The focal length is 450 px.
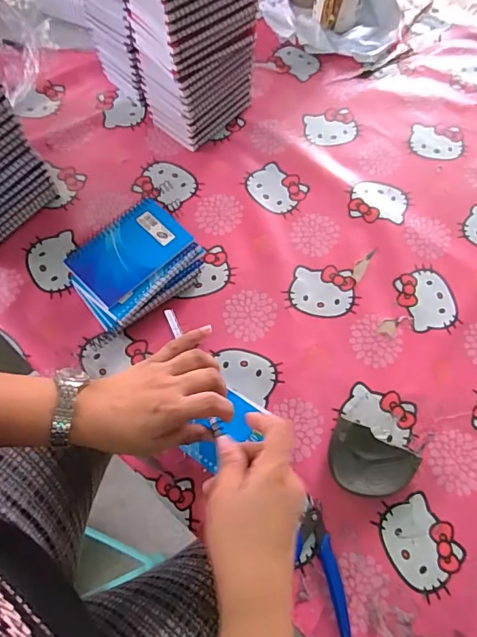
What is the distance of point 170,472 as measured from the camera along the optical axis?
1.548 feet

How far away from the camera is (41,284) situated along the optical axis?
0.552m

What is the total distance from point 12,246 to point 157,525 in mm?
794

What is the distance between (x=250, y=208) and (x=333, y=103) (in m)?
0.239

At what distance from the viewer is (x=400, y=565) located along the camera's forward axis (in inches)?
17.61

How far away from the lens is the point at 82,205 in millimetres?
603

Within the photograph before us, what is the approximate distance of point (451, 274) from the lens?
0.585 m

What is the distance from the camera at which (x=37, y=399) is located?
0.379m

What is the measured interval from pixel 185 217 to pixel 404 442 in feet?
1.261

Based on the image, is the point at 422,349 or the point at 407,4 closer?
the point at 422,349

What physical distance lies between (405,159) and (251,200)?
242 millimetres

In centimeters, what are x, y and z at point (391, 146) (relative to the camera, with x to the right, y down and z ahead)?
(22.6, -25.4, 67.4)

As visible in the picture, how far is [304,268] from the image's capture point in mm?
584

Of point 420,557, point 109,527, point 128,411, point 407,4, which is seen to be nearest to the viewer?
point 128,411

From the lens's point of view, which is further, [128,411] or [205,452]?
[205,452]

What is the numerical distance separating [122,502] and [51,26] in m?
1.003

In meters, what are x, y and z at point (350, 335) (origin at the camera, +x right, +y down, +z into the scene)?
(0.135, 0.021, 0.546)

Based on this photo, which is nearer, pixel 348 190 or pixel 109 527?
pixel 348 190

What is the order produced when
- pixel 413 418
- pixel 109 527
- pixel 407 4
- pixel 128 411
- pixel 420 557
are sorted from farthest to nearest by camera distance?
pixel 109 527 → pixel 407 4 → pixel 413 418 → pixel 420 557 → pixel 128 411

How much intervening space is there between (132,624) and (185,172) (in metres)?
0.539

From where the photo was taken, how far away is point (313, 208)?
62.1cm

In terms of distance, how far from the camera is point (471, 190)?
63.8 cm

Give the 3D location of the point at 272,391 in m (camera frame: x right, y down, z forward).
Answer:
(0.038, 0.083, 0.514)
